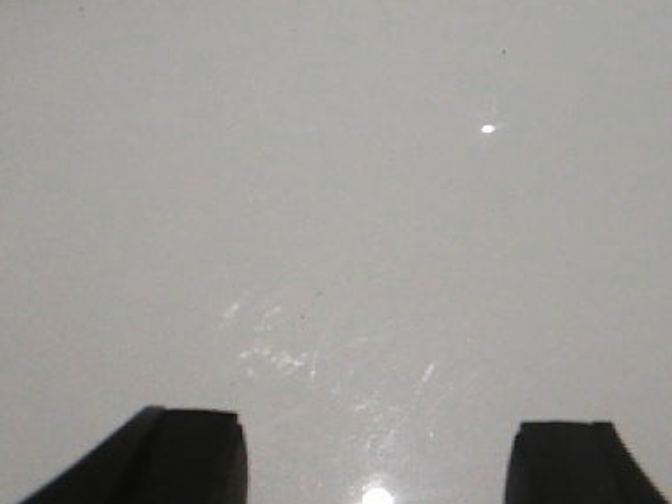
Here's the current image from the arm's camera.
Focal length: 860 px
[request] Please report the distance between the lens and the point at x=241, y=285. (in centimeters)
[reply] 49.8 cm.
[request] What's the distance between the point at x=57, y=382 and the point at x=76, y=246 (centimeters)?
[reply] 11.0 cm.
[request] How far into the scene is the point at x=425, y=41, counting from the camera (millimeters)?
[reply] 653 mm.
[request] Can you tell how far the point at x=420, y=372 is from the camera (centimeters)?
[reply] 42.8 cm.
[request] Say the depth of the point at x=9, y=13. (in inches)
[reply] 31.7 in.
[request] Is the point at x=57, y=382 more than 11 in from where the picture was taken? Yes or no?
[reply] Yes.
